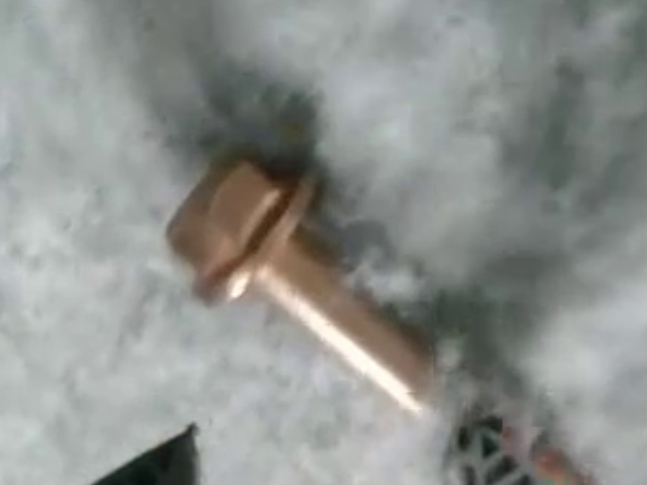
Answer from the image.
(1) Distance from camera to the bolt near <290, 272>: does it exceed 20 cm?
Solution: No
(2) At what distance from the camera does the surface at <339, 216> appear? Answer in a sentence.
Solution: Its depth is about 11.6 cm.
(3) what's the real distance the bolt near <290, 272> to the surface at <475, 307>
Tell me briefly.
Solution: Best guess: 2.2 cm.
(4) Depth estimate for the surface at <488, 305>, please. Tell me briefly.
Solution: Looks like 11.6 cm.
(5) Let me check the distance from the surface at <488, 305> to the surface at <624, 402>. Tell me briefly.
Solution: Roughly 2.0 cm in a straight line.
(6) The surface at <624, 402> — depth? Tell me briefly.
Solution: Somewhere near 11.7 cm.
(7) what is distance of the surface at <285, 458> to the camera
Tell me briefly.
Solution: Close to 13.8 cm.
(8) Could you estimate how far the surface at <199, 39> is from the camera? Tell me briefly.
Solution: Roughly 11.0 cm from the viewpoint.
